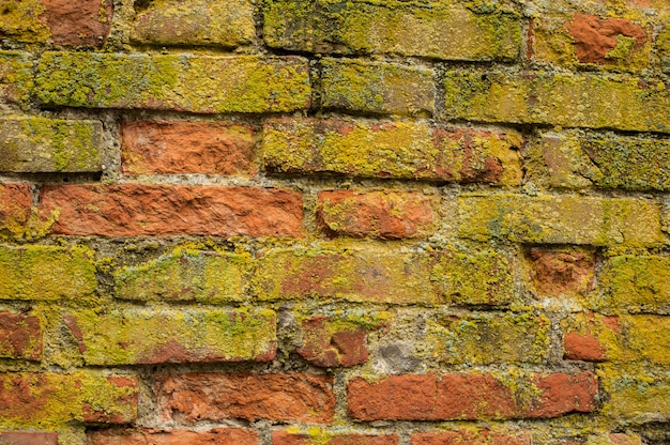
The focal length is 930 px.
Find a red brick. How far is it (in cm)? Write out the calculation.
Location: (173, 210)
Opposite edges: (39, 208), (302, 212)
Apparent size = √((302 - 39)² + (212 - 208)²) = 263 px
Physical size ≈ 21.7 cm
Distance = focal length · physical size / apparent size = 930 · 21.7 / 263 = 76.7 cm
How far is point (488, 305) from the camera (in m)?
0.792
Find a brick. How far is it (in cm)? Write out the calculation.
Location: (174, 82)
Opposite edges: (35, 80), (309, 87)
Apparent size = √((309 - 35)² + (87 - 80)²) = 274 px
Physical size ≈ 22.5 cm
Distance = focal length · physical size / apparent size = 930 · 22.5 / 274 = 76.4 cm
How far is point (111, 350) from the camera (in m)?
0.753
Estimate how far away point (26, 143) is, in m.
0.753
